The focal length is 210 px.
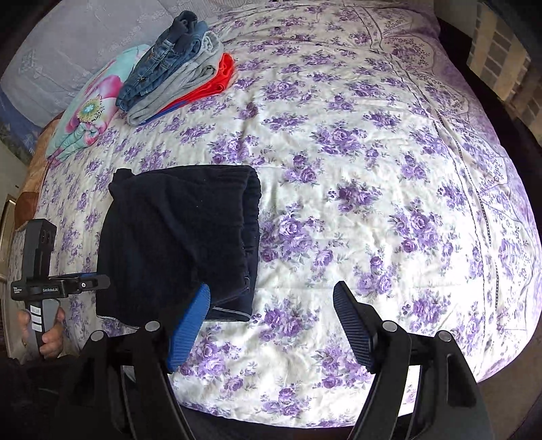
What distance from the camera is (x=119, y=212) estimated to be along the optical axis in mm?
257

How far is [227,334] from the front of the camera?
20.3 centimetres

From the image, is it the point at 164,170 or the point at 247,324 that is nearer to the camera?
the point at 247,324

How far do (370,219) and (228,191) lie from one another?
0.538 feet

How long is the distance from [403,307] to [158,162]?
41.5 centimetres

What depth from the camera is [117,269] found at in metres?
0.229

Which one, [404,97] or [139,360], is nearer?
[139,360]

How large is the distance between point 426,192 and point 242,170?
0.790ft

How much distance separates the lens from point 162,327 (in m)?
0.069

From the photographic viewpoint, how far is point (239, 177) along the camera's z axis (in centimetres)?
22.9

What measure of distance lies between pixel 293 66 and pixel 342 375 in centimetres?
54.1

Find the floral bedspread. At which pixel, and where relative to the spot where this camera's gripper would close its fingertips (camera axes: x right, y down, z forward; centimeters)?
[372, 169], offset (13.0, -11.5, 11.2)

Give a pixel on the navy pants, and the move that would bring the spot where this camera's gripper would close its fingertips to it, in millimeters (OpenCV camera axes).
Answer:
(179,237), offset (-104, -29, 89)

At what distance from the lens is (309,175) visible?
254 millimetres

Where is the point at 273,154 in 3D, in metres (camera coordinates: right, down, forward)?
(0.002, -0.105, 0.274)

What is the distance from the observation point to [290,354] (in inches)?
7.32

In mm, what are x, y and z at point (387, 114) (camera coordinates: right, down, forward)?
(192, -193, 271)

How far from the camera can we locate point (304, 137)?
0.902 ft

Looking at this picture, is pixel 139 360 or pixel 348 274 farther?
pixel 348 274
